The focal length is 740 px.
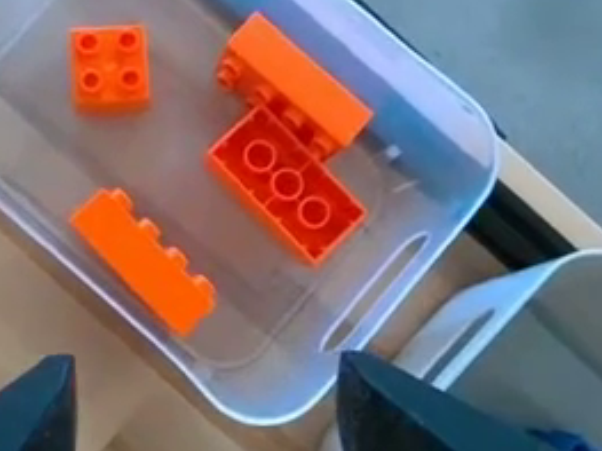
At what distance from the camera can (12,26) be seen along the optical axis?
12.62 inches

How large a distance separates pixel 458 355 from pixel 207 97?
15.5 cm

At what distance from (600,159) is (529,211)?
3.686ft

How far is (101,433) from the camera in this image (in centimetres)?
31.0

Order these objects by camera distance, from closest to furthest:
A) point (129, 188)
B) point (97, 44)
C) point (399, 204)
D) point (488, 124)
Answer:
point (488, 124) < point (97, 44) < point (129, 188) < point (399, 204)

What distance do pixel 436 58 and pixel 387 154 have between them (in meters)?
1.049

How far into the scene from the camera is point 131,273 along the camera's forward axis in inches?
11.20

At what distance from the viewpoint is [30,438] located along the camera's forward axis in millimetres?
73

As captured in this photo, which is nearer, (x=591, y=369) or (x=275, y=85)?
(x=275, y=85)

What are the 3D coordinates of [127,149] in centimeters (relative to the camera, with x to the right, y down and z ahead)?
(-7.8, -3.4, 32.8)

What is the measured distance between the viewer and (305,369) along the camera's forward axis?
337 mm

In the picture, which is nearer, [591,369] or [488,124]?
[488,124]

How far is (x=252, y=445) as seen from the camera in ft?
1.073

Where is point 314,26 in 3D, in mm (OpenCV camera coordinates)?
(4, -78, 301)

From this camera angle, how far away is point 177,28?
1.112 feet

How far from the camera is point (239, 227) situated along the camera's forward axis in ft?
1.106

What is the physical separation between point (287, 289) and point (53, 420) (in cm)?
25.9

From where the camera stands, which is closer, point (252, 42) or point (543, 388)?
point (252, 42)

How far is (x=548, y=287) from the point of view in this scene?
0.336m

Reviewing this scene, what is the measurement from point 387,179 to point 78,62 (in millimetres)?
147

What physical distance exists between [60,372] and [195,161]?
246 mm

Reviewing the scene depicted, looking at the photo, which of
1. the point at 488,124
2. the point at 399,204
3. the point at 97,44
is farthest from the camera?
the point at 399,204

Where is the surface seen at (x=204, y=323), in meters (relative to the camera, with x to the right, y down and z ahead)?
(-0.043, 0.044, 0.328)
